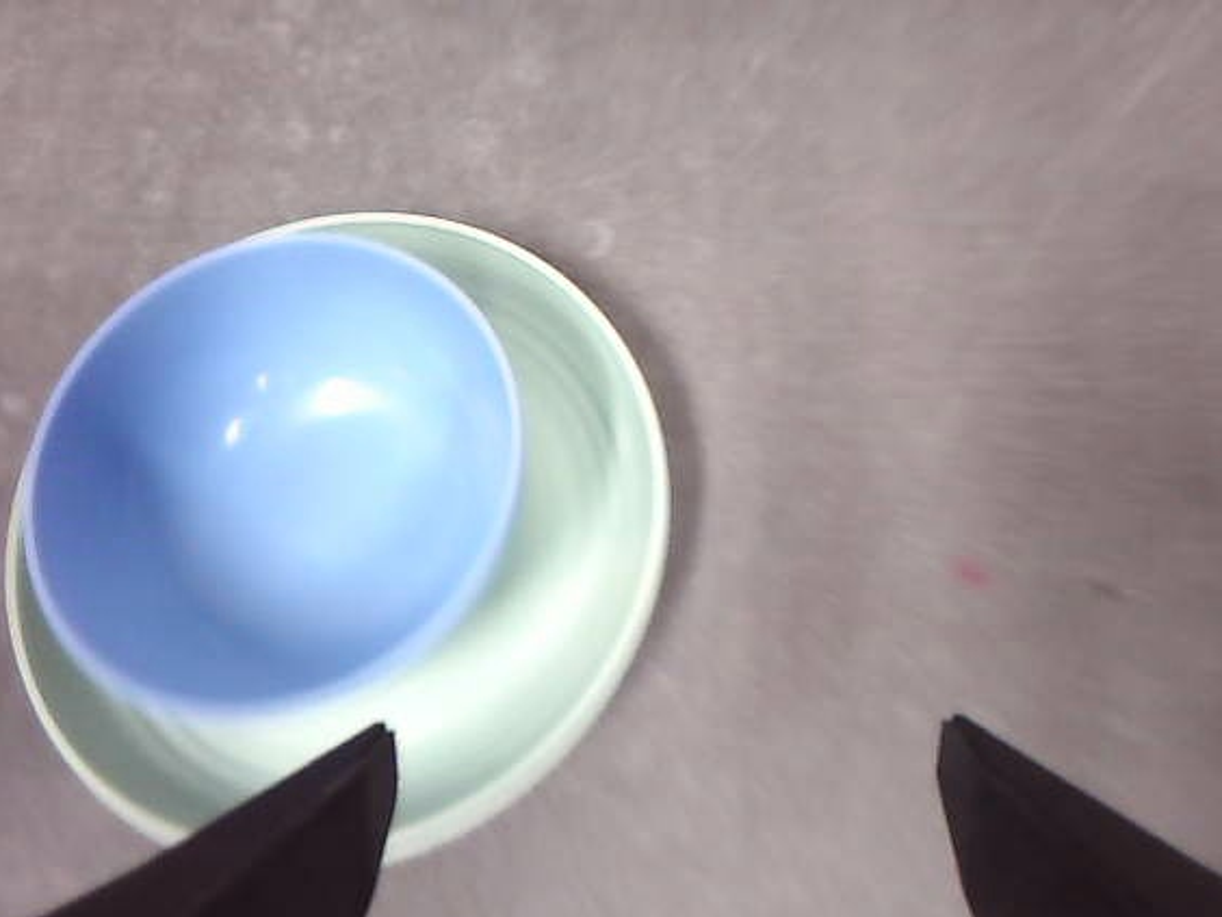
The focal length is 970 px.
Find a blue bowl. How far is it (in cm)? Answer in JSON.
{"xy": [276, 449], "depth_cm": 32.8}
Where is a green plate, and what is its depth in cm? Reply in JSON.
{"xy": [484, 716], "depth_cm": 29.2}
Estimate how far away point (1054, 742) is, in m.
0.28
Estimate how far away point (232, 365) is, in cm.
31.5
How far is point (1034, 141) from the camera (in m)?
0.34
